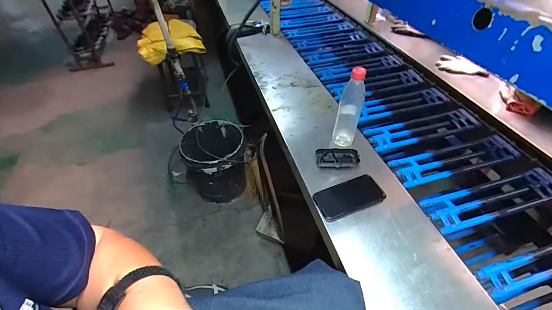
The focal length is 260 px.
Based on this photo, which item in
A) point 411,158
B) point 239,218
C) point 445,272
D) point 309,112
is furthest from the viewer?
point 239,218

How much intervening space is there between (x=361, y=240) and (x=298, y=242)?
726mm

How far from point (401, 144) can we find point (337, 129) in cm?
23.0

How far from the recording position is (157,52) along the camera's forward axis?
167.5 cm

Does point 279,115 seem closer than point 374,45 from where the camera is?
Yes

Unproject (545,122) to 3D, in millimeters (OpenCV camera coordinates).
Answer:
(881, -105, 867)

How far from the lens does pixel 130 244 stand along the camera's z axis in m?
0.33

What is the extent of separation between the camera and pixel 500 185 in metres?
0.72

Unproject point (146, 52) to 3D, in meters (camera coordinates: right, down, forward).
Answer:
(-0.833, -0.662, 1.708)

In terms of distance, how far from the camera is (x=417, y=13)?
0.49m

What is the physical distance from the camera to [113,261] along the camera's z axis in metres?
0.30

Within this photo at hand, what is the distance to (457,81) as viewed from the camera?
106.9 cm

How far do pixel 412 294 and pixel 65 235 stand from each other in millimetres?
544

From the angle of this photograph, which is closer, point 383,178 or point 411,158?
point 383,178

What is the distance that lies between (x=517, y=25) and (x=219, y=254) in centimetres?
130.0

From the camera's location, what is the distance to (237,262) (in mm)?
1271

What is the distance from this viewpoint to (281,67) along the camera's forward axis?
1066 millimetres

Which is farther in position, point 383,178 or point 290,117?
point 290,117

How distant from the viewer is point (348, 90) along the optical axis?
26.05 inches

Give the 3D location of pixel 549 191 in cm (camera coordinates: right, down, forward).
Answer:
(71.7, 9.5, 69.6)

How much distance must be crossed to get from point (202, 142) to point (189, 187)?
0.29 metres

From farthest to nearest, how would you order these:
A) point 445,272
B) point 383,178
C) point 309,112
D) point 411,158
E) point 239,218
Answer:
point 239,218 → point 309,112 → point 411,158 → point 383,178 → point 445,272

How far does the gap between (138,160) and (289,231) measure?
43.82 inches
